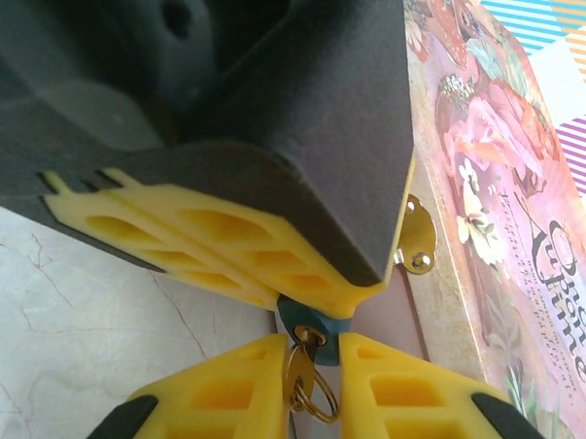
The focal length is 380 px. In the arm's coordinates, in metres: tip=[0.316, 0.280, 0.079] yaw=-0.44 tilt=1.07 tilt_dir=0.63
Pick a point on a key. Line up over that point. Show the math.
Key: pixel (299, 365)
Spot straight below the gripper: (312, 355)
Offset right in the image: about -0.005 m
Offset up in the image: about -0.002 m
Image right, in the arm's axes = (cos(yaw), sin(yaw)) = (cos(-0.44), sin(-0.44)) = (0.905, -0.426)
Image up, in the arm's axes = (-sin(yaw), cos(yaw)) = (0.426, 0.905)
Move = offset right * image right + offset up * image up = -0.005 * (0.905, -0.426) + (-0.002) * (0.426, 0.905) = (-0.005, 0.000) m
Goal = tip + move = (0.316, 0.280) + (-0.005, 0.000) = (0.311, 0.280) m
Length of the move = sqrt((-0.005)^2 + 0.000^2) = 0.005 m
Lined up before moving (within 0.02 m)? 0.005 < 0.02, so yes
